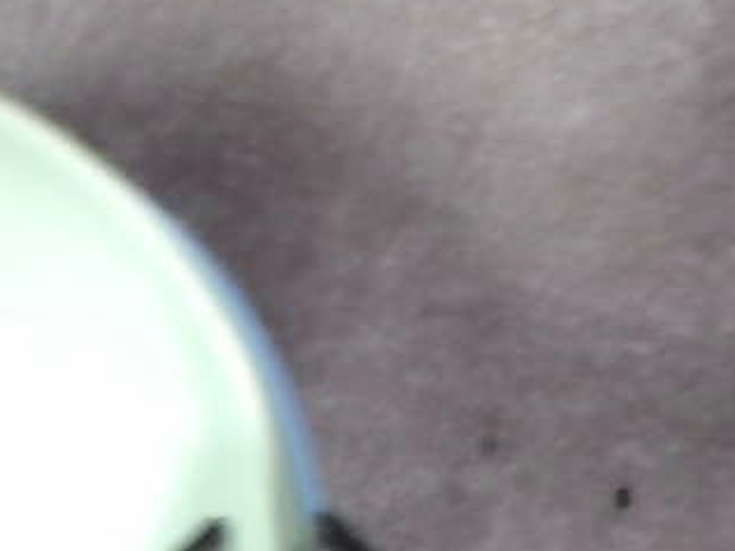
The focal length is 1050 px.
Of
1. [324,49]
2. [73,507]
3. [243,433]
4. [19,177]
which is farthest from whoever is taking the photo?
[324,49]

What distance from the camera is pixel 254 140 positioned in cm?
20.8

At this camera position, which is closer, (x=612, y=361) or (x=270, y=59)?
(x=612, y=361)

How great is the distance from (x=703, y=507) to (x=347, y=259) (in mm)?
77

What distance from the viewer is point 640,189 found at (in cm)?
19.5

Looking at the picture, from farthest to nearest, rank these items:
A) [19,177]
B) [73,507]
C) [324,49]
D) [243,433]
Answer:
[324,49]
[73,507]
[19,177]
[243,433]

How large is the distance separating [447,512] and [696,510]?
0.138 ft

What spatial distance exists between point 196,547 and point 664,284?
0.352ft

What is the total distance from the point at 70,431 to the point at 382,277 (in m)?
0.065

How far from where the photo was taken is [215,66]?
21.2cm

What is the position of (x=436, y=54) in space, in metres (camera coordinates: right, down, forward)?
(0.013, -0.042, 0.206)

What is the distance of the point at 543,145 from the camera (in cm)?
19.9

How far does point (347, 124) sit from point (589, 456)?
7.7 centimetres

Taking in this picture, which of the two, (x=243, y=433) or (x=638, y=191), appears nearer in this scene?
(x=243, y=433)

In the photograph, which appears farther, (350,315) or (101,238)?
(350,315)

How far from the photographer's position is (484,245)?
19.7 centimetres

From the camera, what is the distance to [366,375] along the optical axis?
0.196 meters

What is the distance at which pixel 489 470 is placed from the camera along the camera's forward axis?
7.48 inches

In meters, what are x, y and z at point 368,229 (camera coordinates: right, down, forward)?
(0.000, -0.009, 0.201)

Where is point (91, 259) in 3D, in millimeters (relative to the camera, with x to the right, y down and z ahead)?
(-45, -3, 170)

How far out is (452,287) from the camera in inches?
7.75

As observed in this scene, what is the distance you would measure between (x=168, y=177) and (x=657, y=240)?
9.3 centimetres

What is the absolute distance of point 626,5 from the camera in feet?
0.663
